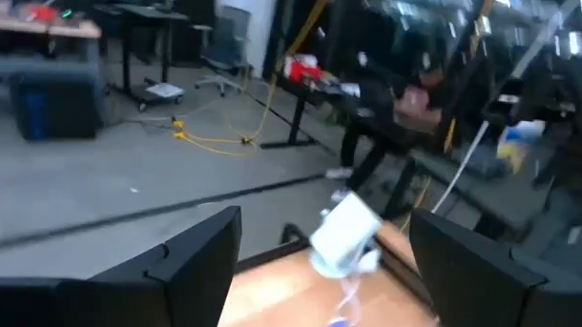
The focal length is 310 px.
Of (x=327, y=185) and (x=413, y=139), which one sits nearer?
(x=413, y=139)

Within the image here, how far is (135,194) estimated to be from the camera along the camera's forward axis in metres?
2.147

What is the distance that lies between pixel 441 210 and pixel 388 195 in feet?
5.897

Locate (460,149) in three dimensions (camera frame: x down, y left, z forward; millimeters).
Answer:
(-60, -708, 1273)

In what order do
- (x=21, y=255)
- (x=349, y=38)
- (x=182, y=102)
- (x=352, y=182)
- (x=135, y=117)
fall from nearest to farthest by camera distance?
(x=21, y=255) < (x=352, y=182) < (x=135, y=117) < (x=182, y=102) < (x=349, y=38)

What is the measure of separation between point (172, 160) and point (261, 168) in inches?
30.87

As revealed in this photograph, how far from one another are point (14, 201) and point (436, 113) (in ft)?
9.881

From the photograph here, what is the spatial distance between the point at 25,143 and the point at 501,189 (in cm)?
306.9

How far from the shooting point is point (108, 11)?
2765 millimetres

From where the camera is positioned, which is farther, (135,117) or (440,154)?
(135,117)

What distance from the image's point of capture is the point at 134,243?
5.798 feet

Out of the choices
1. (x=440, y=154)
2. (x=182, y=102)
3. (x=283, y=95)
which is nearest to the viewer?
(x=440, y=154)

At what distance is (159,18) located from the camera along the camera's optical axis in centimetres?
284.0

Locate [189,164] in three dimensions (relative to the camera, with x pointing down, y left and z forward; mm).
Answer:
(8, 864, 2642)

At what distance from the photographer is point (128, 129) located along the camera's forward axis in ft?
9.614

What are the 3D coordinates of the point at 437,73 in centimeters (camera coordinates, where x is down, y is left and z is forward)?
(-75.9, -124.1, 258.7)

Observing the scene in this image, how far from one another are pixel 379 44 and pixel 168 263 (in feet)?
14.220

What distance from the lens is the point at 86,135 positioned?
2.656 m

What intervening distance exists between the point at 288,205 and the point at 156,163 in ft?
3.721

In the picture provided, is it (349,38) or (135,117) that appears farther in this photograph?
(349,38)

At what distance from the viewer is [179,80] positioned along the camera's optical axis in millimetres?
4494

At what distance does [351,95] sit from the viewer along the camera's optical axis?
2641 millimetres

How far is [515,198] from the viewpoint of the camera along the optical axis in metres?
1.033
